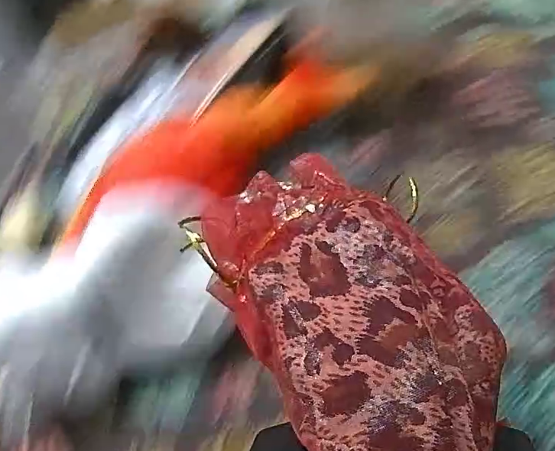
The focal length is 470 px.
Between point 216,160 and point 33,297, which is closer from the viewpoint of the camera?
point 33,297

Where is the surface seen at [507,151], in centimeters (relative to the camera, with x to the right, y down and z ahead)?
(12.6, -4.4, 23.9)

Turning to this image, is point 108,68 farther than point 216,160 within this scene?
Yes

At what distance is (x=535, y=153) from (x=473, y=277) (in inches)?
3.59

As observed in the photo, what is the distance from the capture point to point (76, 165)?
0.372 m

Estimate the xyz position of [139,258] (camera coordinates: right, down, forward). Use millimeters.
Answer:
(-64, 14, 210)

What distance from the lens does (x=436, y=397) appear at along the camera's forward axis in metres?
0.081

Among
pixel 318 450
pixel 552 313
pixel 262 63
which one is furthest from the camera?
pixel 262 63

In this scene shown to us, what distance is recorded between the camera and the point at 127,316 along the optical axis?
21.8 cm

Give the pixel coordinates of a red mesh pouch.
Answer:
[394,419]

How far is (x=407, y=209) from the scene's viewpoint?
9.29 inches

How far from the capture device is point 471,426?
0.078m

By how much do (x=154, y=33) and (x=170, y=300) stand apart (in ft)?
1.254

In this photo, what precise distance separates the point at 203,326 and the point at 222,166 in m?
0.096

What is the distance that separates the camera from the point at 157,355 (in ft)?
0.737

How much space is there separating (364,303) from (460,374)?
0.97 inches

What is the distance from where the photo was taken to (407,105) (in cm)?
29.5

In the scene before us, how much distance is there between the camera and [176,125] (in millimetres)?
283
